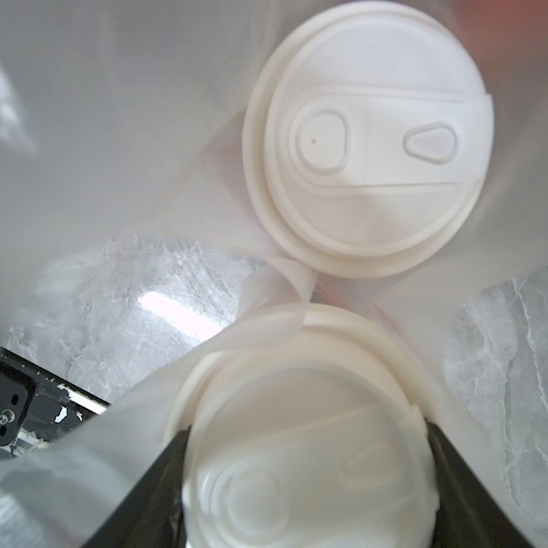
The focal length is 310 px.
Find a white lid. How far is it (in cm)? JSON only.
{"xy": [311, 465], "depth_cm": 8.0}
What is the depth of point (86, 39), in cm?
26.6
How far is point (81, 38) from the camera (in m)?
0.266
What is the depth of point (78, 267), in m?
0.293
